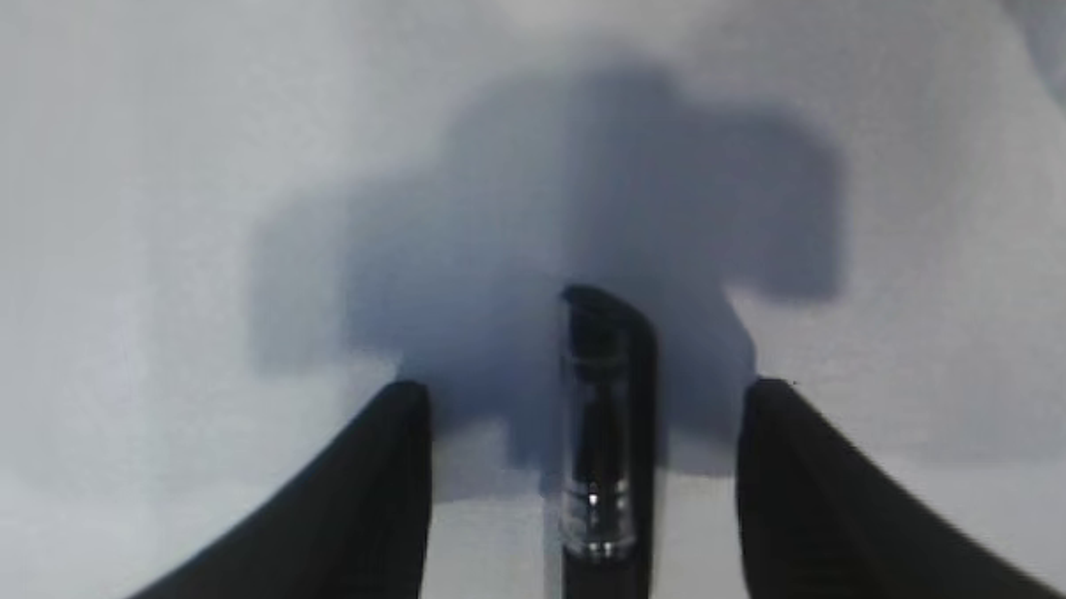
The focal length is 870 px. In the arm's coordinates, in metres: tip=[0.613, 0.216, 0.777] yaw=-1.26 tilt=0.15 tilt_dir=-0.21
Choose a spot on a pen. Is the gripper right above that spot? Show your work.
Pen: at (608, 344)
Going straight down, the gripper lands at: (583, 444)
Offset right in the image ~ 0.002 m
Offset up in the image ~ 0.016 m
Image right, in the arm's axes = (cos(yaw), sin(yaw)) = (cos(-1.26), sin(-1.26)) = (0.306, -0.952)
Image up, in the arm's axes = (-sin(yaw), cos(yaw)) = (0.952, 0.306)
Move = offset right * image right + offset up * image up = 0.002 * (0.306, -0.952) + 0.016 * (0.952, 0.306) = (0.016, 0.003) m
Goal = tip + move = (0.613, 0.216) + (0.016, 0.003) = (0.629, 0.219) m
Length of the move = sqrt(0.016**2 + 0.003**2) = 0.016 m
Lined up (within 0.02 m)? 0.016 < 0.02, so yes
